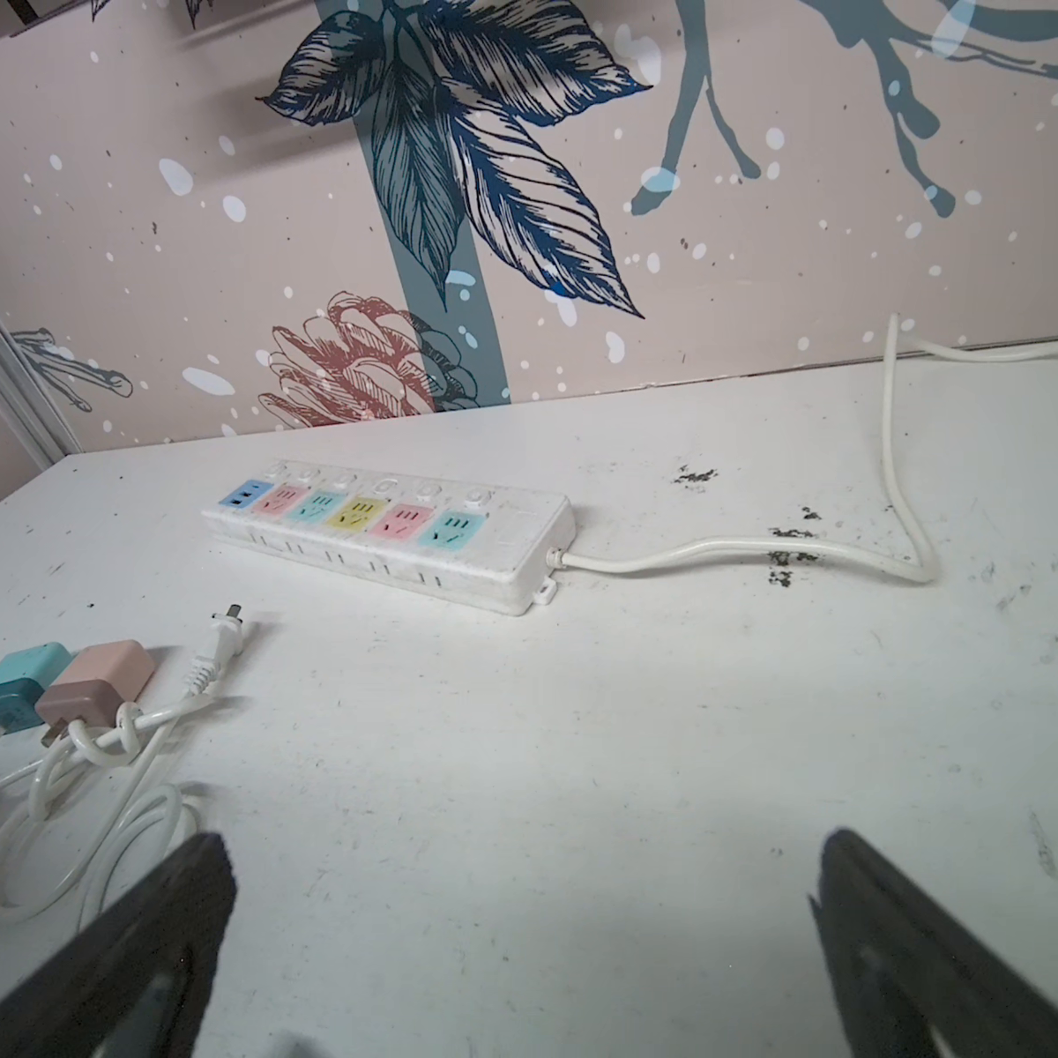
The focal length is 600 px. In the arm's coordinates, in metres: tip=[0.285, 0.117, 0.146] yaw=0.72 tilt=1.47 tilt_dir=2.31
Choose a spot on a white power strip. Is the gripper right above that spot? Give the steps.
White power strip: pixel (396, 540)
Where the gripper would land: below the image
Offset right in the image ≈ -0.101 m
Offset up in the image ≈ 0.261 m
Image right, in the arm's axes = (cos(yaw), sin(yaw)) = (cos(0.72), sin(0.72)) = (0.752, 0.659)
Image up, in the arm's axes = (-sin(yaw), cos(yaw)) = (-0.659, 0.752)
Move = offset right * image right + offset up * image up = -0.101 * (0.752, 0.659) + 0.261 * (-0.659, 0.752) = (-0.248, 0.130) m
Goal = tip + move = (0.285, 0.117) + (-0.248, 0.130) = (0.037, 0.247) m
Distance to move = sqrt((-0.248)^2 + 0.130^2) = 0.280 m
Lined up (within 0.02 m)? 0.280 >= 0.02, so no
